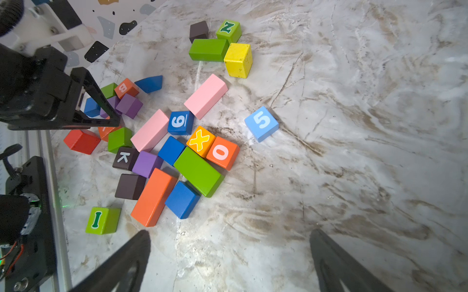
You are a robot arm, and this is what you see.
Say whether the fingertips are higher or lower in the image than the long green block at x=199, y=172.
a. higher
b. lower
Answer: b
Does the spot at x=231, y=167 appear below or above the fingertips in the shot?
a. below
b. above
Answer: b
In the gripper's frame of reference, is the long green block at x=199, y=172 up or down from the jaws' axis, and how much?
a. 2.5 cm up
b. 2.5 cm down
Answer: b
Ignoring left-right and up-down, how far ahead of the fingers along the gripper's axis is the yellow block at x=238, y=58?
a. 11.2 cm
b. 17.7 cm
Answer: b
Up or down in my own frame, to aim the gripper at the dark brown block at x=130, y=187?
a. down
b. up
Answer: a
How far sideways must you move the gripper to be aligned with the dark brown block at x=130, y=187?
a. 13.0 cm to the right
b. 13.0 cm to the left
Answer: b
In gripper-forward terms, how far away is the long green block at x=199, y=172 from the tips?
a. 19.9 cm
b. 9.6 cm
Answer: b
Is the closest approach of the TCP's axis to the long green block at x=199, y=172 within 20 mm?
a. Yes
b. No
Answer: b
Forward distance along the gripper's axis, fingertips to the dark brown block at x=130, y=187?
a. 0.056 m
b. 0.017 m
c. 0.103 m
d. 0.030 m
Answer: c
